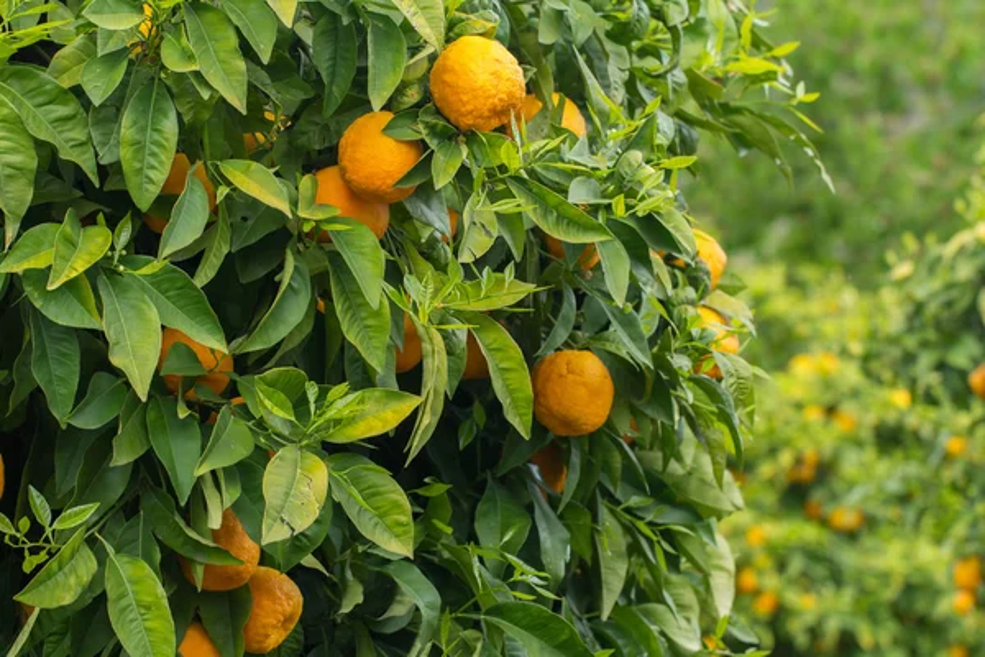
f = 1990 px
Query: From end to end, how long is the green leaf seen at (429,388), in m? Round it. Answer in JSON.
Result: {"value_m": 0.1}
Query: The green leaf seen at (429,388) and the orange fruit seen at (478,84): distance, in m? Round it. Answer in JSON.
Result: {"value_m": 0.2}
